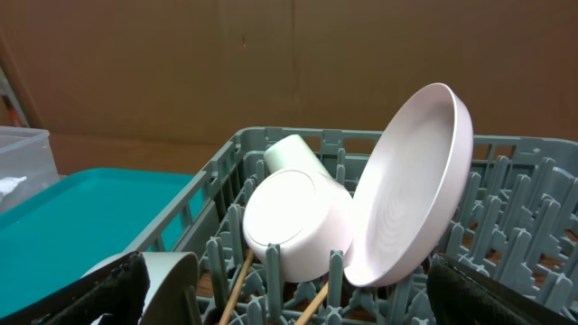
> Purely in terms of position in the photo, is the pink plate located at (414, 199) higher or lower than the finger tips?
The pink plate located at (414, 199) is higher in the photo.
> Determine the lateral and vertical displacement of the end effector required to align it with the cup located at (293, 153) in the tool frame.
You'd move 0.7 cm to the right and 7.0 cm down.
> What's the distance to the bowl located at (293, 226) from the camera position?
25.4 cm.
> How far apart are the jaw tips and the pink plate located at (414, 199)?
I estimate 19.4 cm.
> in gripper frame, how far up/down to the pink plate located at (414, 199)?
Move 6.4 cm down.
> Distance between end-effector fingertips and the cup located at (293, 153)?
26.9 cm in a straight line.
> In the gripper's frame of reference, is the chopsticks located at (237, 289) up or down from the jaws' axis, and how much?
The gripper should go 16.1 cm down.
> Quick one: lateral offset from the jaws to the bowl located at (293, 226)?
Maybe 0.6 cm to the right.
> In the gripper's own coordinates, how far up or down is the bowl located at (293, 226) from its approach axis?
You'd move 8.6 cm down.
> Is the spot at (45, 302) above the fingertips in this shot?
No.
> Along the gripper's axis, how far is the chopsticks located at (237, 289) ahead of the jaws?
Estimated 13.5 cm.
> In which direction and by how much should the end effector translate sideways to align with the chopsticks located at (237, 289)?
My estimate is 4.9 cm to the left.
